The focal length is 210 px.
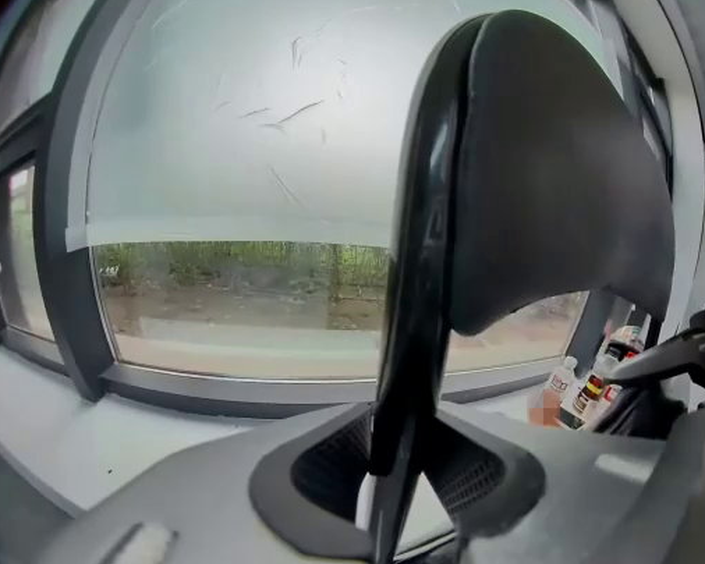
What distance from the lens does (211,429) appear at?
0.343 meters

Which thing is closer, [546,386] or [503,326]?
[546,386]

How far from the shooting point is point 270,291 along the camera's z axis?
1.364 feet

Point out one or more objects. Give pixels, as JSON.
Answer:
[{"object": "chair panel", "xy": [499, 178]}]

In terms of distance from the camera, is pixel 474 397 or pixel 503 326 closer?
pixel 474 397

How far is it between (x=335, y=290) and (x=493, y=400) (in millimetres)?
542

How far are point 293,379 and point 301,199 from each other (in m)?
0.381

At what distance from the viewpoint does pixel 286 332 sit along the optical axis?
0.441m

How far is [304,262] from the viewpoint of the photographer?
40.6 cm

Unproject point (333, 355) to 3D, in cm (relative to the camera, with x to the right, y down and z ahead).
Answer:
(-4.6, 16.9, 46.7)

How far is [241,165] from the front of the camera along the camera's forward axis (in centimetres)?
33.1

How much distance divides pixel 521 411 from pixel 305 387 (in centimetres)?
59.1

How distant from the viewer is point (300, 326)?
1.447 feet

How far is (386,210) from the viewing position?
376 millimetres

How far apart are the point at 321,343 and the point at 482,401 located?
473mm

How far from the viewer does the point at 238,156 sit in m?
0.326

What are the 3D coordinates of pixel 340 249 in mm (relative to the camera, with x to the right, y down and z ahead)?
(-23, -61, 399)
